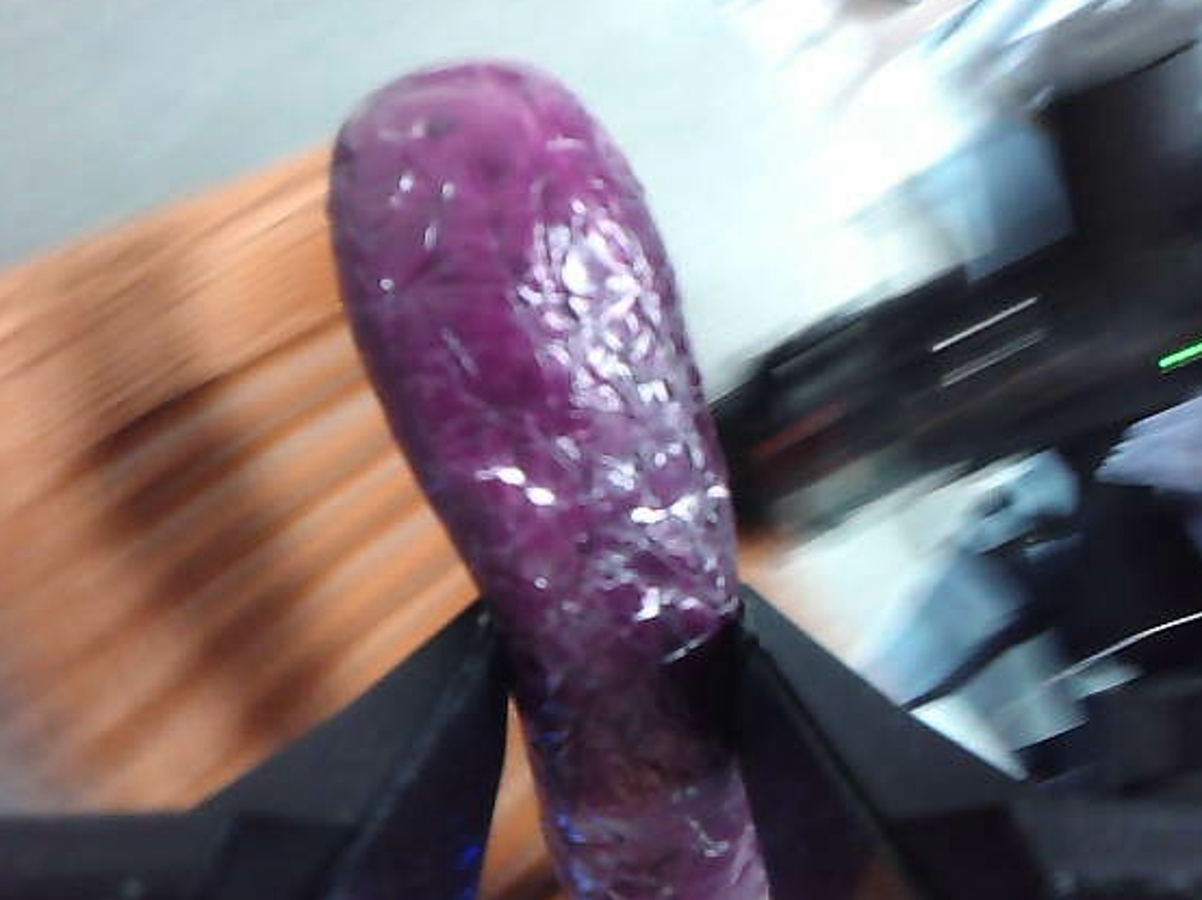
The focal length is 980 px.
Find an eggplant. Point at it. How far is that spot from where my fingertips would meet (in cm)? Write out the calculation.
Where the fingertips would meet: pixel (618, 618), depth ≈ 13.3 cm
Eggplant: pixel (536, 482), depth ≈ 10.1 cm
Ahead = object depth - fingertip depth = 10.1 - 13.3 = -3.2 cm
Right of the fingertips ≈ -0.8 cm
Down from the fingertips ≈ -2.0 cm
Straight-line distance = sqrt(ahead^2 + right^2 + down^2) = sqrt((-3.2)^2 + (-0.8)^2 + (-2.0)^2) = 3.9 cm
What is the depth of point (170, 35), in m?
0.489
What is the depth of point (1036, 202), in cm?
23.6
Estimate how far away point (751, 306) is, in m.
0.636
